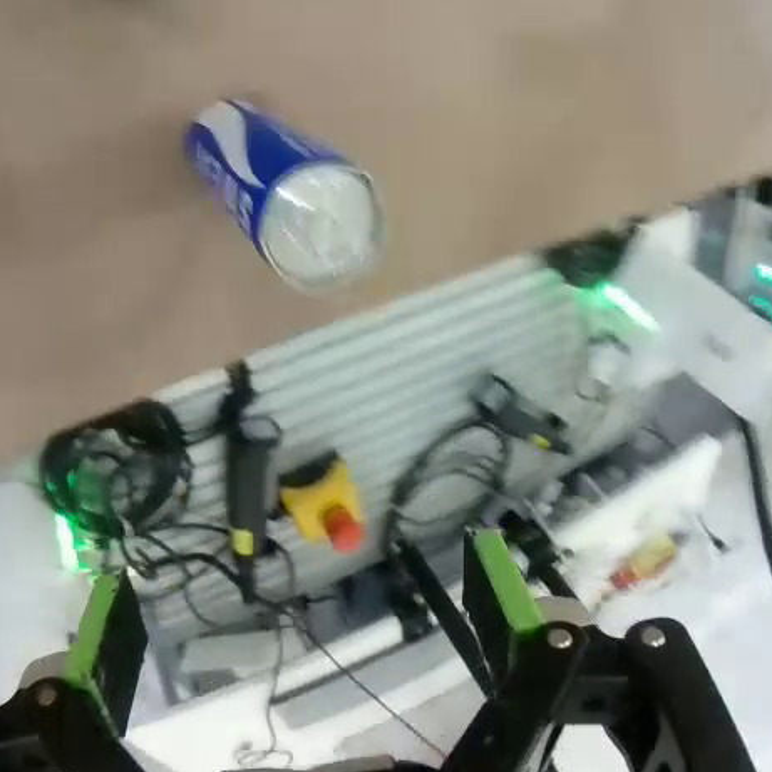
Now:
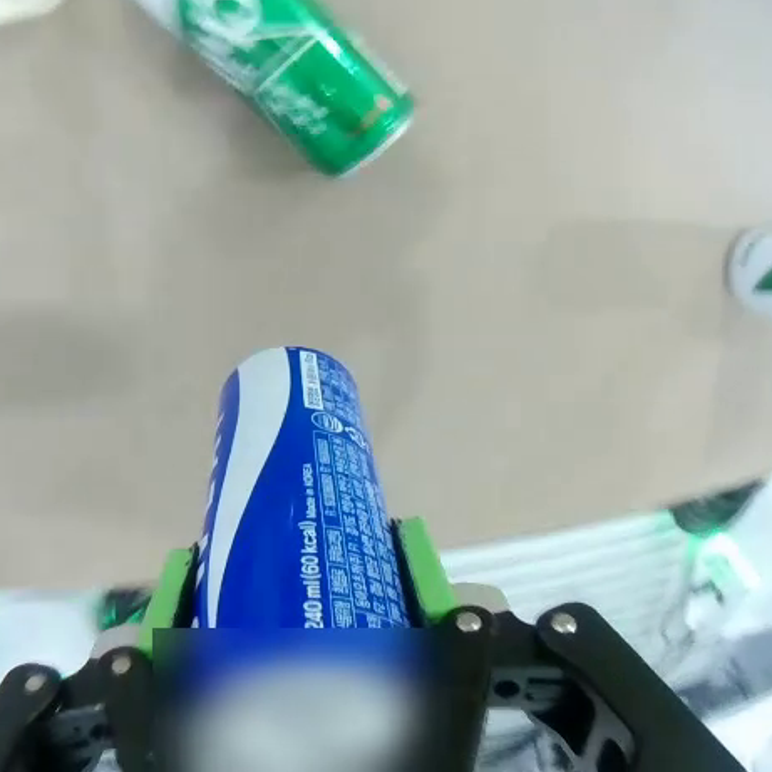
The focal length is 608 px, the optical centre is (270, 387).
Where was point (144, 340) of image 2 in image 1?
[21, 175]
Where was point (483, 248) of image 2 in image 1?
[322, 33]
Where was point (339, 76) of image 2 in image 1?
out of view
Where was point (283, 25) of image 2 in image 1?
out of view
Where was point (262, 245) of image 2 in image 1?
[113, 63]
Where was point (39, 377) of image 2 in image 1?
out of view
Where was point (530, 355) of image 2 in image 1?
[384, 126]
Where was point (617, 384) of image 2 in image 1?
[474, 145]
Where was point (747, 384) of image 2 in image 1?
[606, 139]
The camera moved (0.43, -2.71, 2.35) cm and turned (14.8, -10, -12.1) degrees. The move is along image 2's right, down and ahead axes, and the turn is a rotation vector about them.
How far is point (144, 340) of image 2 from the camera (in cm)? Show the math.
Same point in image 1: (21, 175)
Lens distortion: too large to triangulate
Depth by eye ~ 29.7 cm
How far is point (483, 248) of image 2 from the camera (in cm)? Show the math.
Same point in image 1: (322, 33)
Lens distortion: too large to triangulate
Depth by eye ~ 30.3 cm
